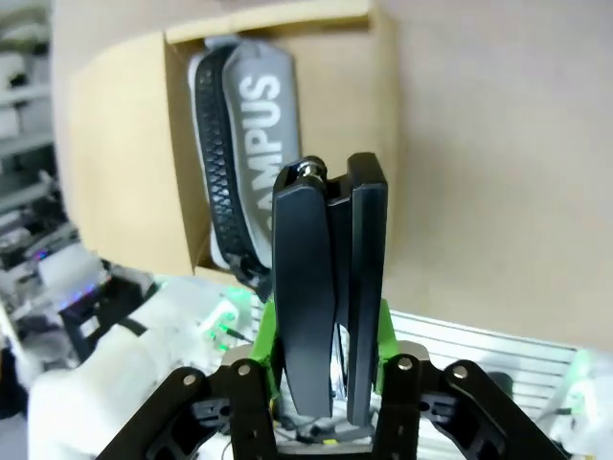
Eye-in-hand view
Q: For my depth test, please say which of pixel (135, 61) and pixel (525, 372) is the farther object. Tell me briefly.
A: Pixel (525, 372) sits farther back.
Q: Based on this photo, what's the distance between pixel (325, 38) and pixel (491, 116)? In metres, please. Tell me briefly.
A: ~0.163 m
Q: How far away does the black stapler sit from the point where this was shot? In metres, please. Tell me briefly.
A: It's roughly 0.108 m from the lens.
